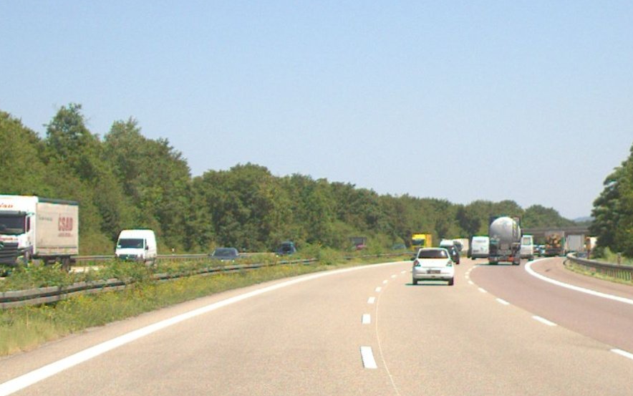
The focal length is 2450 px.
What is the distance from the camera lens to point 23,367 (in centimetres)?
3039

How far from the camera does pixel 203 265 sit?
262 ft

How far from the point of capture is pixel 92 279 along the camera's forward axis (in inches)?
2002

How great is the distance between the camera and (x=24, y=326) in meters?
38.6

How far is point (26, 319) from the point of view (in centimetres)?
3940
